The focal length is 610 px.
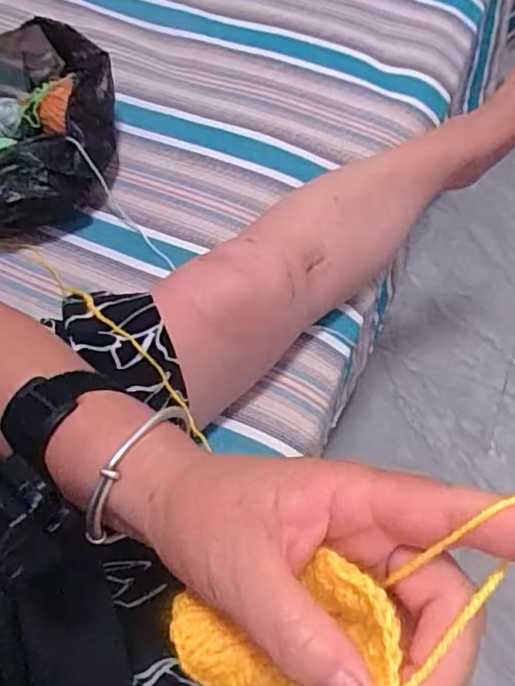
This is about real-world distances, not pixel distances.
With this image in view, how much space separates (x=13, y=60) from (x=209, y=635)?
831mm

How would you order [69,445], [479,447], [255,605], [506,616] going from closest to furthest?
1. [255,605]
2. [69,445]
3. [506,616]
4. [479,447]

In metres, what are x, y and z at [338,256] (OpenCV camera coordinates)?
(0.076, -0.082, 0.585)

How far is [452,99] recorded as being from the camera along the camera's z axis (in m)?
0.81

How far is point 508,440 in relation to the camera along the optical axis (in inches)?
44.56

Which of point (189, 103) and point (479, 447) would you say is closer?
point (189, 103)

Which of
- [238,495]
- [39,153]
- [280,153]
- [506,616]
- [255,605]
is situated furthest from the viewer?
[506,616]

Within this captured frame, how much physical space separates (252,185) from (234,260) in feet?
0.69

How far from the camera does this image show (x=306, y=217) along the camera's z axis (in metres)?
0.57

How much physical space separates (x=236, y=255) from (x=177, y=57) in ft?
1.39

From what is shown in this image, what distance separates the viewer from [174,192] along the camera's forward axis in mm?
700

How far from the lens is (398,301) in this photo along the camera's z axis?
4.113ft

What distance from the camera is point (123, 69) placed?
31.55 inches

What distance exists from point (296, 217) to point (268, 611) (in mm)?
443

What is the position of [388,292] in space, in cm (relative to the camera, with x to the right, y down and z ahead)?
(19.1, -7.3, 90.7)

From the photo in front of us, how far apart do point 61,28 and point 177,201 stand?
0.26 m

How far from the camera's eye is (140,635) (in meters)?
0.49

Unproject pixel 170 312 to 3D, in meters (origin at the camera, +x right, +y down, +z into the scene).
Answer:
(-0.073, -0.025, 0.500)

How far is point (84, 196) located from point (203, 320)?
26.0 cm

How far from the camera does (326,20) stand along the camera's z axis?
0.83m

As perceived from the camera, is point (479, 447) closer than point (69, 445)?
No

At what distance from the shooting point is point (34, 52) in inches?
30.83

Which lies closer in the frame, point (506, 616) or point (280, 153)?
point (280, 153)
